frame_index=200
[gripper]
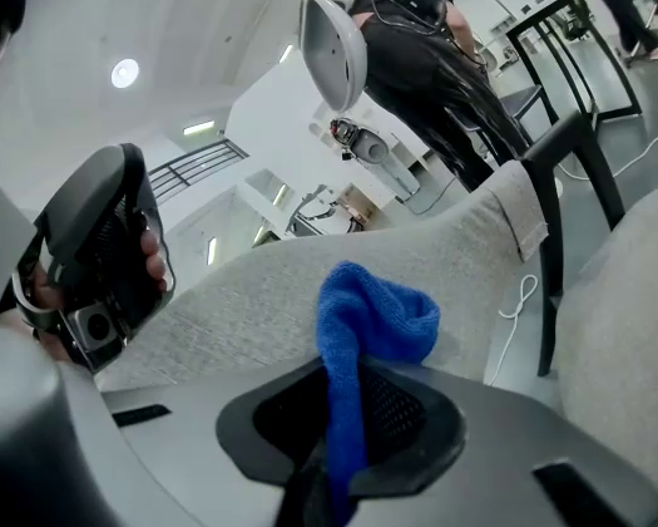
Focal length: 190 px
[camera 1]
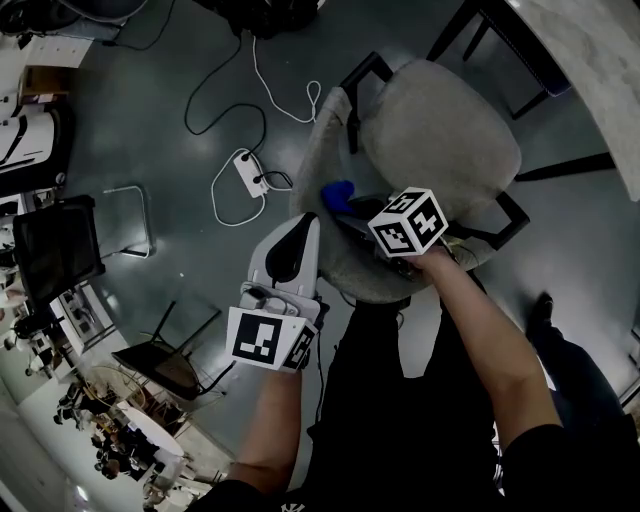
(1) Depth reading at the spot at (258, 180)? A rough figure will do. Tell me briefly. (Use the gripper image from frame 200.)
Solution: Maybe 382 cm.
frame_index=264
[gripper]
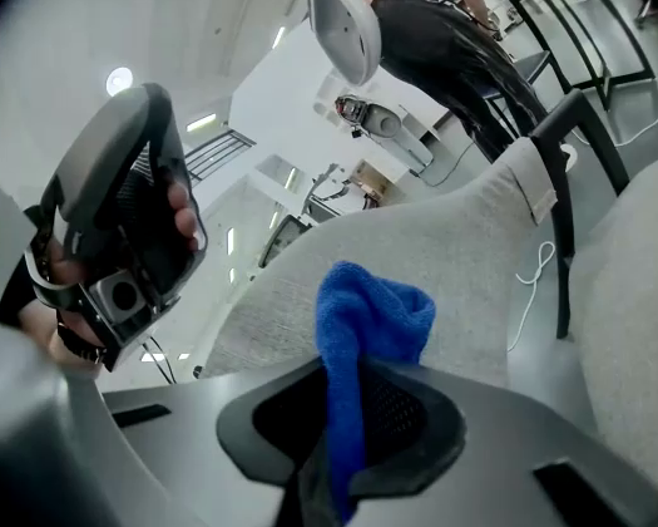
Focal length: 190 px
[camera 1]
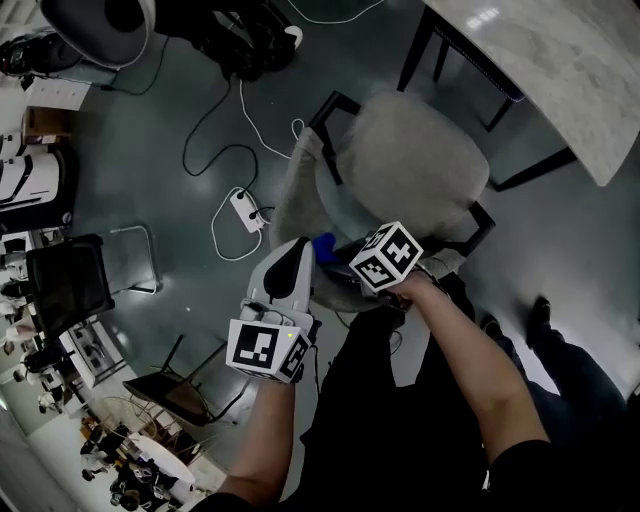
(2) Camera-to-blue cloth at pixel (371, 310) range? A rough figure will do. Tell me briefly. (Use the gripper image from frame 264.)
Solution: Roughly 10 cm.
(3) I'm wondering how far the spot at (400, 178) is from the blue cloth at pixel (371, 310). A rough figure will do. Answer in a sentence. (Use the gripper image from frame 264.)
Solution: They're about 322 cm apart.
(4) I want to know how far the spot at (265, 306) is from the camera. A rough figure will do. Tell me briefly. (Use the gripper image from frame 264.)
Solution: Looks like 13 cm.
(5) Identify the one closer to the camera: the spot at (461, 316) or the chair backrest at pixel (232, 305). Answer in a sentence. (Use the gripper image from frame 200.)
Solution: The chair backrest at pixel (232, 305) is in front.
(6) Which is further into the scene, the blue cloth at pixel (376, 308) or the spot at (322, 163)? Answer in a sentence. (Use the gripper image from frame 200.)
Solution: The spot at (322, 163) is further.
